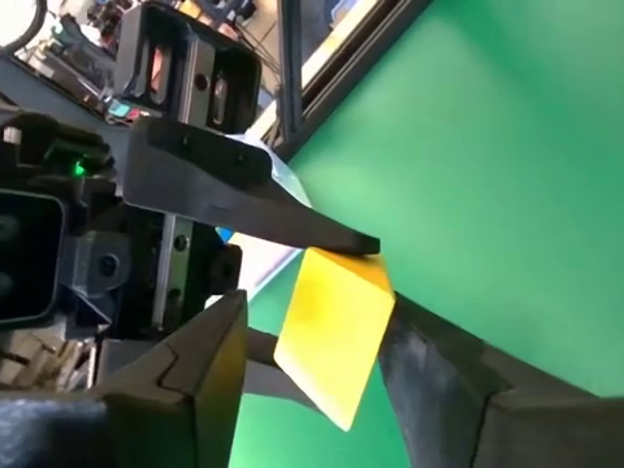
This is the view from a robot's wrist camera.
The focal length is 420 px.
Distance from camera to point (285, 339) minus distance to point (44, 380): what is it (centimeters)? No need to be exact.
-336
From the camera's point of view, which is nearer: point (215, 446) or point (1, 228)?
point (215, 446)
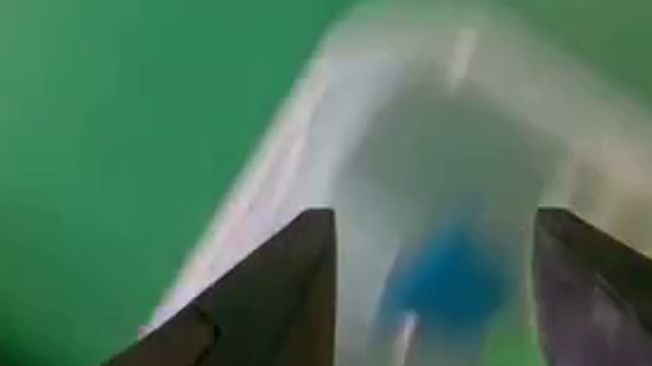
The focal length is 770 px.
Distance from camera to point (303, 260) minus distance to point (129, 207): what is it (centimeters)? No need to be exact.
-17
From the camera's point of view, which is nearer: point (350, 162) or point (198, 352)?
point (198, 352)
